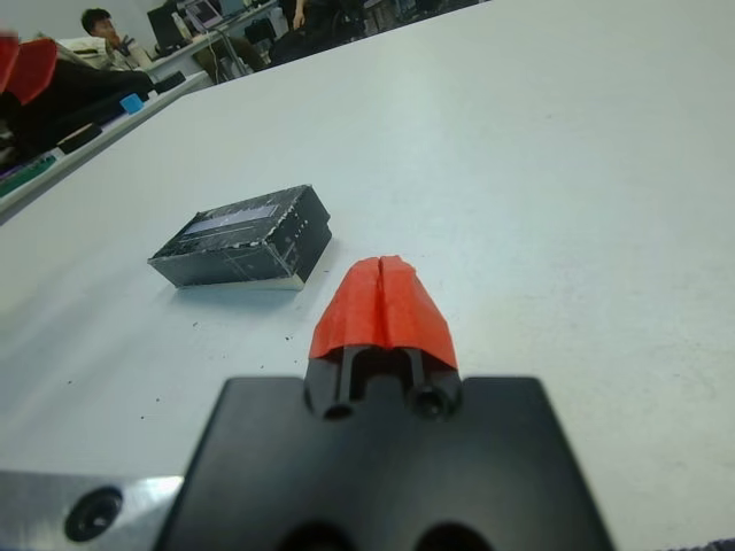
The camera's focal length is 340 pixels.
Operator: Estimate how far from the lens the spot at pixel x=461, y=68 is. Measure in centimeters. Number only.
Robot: 36.3
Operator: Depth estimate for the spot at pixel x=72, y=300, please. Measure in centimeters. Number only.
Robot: 28.1
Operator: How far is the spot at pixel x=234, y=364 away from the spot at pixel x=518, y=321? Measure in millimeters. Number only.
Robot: 138
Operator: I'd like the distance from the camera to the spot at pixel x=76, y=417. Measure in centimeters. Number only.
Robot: 18.5
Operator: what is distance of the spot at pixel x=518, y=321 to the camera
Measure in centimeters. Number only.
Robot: 14.4
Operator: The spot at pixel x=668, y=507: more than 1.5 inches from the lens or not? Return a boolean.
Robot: true
